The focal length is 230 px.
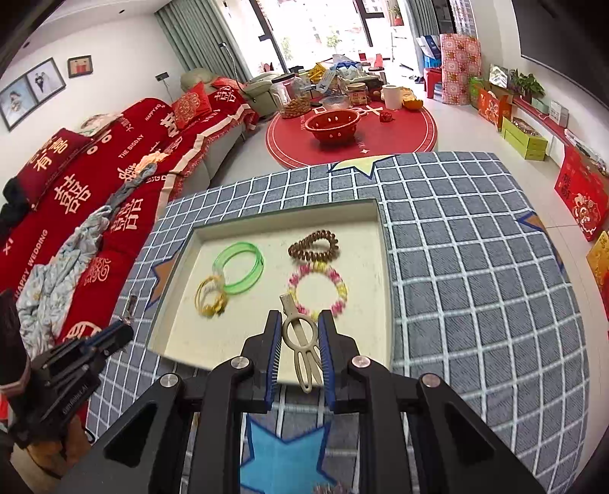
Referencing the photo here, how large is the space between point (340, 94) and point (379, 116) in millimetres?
307

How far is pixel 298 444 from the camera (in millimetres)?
169

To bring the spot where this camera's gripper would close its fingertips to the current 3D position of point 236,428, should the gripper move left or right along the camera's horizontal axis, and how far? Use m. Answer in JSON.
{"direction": "left", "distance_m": 0.018}

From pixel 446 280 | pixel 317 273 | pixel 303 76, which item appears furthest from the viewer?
pixel 303 76

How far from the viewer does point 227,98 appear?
1643 mm

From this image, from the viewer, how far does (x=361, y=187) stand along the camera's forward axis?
1.122 ft

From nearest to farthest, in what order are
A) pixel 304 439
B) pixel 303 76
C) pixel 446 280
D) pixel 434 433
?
pixel 434 433
pixel 304 439
pixel 446 280
pixel 303 76

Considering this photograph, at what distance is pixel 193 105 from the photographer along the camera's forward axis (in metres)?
1.608

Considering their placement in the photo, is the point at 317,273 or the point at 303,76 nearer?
the point at 317,273

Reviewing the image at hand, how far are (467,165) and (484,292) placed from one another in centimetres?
24.4

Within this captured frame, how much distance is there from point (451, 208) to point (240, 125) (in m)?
2.124

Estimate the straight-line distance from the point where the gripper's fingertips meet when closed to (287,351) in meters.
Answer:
0.116

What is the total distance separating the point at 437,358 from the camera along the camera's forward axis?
0.577ft

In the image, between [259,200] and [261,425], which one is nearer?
[261,425]

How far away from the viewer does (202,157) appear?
1.299 meters

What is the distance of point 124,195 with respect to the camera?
103.8cm

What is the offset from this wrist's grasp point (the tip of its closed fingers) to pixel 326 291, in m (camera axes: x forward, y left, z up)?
(0.126, -0.030, 0.002)

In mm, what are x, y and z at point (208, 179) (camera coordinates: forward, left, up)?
(1428, 598, 536)

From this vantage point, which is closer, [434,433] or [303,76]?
[434,433]

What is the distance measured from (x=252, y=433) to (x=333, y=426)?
0.083 m

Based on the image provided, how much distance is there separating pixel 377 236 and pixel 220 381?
0.255 meters

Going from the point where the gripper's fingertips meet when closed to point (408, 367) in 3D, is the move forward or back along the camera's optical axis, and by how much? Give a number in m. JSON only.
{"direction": "forward", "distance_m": 0.053}

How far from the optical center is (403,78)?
2.344 metres

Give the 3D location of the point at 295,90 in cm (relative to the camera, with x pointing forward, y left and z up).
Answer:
(94.3, 1.3, 84.5)

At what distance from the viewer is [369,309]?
0.749 feet

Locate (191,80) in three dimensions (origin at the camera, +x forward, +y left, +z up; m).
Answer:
(1.773, 1.146, 1.932)

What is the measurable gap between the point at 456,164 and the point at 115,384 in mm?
692
